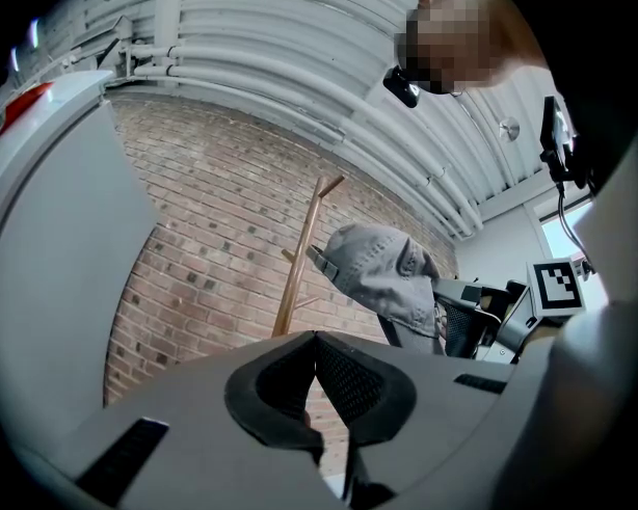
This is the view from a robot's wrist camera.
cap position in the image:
x=388, y=272
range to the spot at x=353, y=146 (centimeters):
107.2
